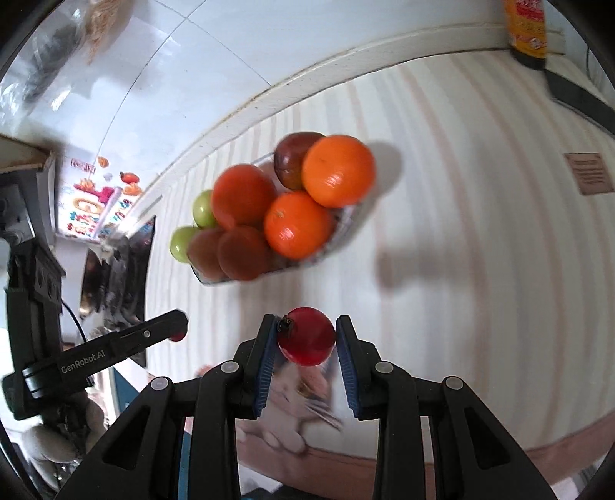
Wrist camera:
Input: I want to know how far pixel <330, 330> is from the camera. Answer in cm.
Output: 12.0 centimetres or so.
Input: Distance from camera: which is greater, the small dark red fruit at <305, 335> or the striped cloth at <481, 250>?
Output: The striped cloth, it's more distant.
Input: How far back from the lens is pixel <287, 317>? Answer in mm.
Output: Around 123 millimetres.
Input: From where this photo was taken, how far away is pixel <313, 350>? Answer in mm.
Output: That's 114 millimetres.
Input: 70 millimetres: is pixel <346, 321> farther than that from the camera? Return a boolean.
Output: True
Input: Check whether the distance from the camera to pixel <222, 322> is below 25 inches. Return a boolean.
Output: True
